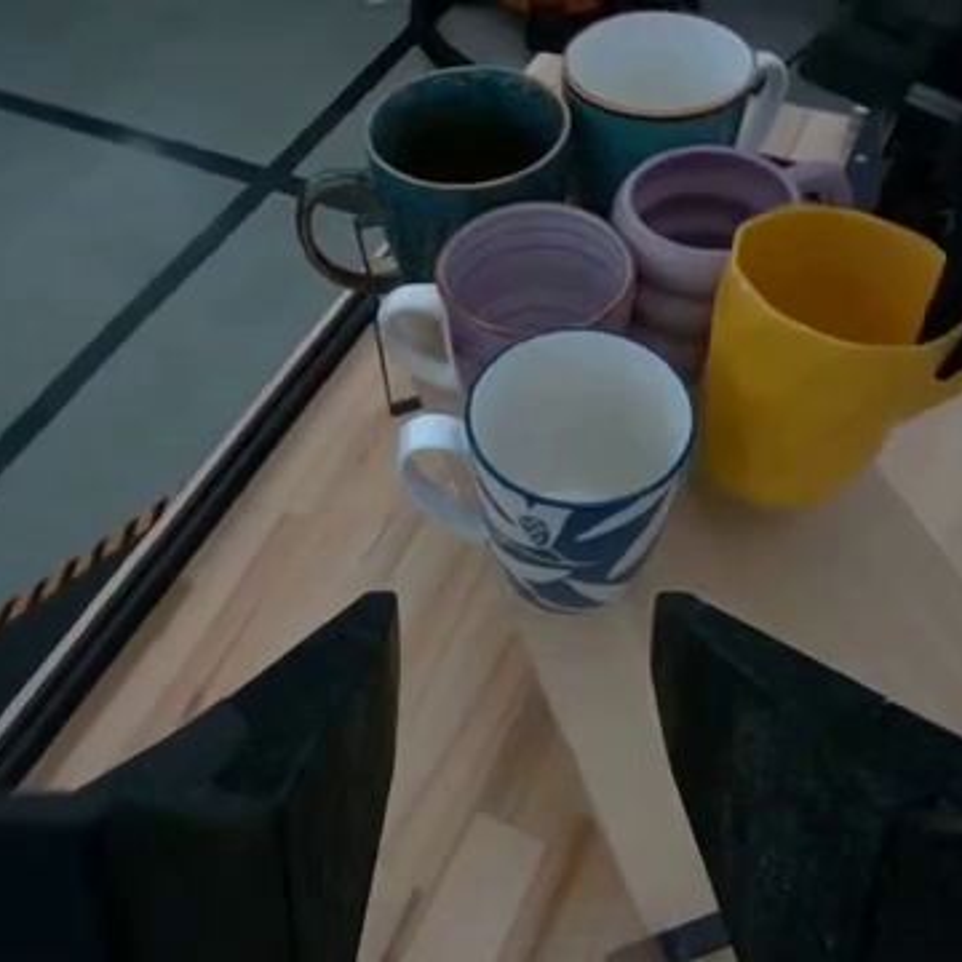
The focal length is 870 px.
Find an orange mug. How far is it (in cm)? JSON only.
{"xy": [816, 348], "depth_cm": 29.8}
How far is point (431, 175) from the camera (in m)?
0.468
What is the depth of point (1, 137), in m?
2.366
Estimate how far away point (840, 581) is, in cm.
39.5
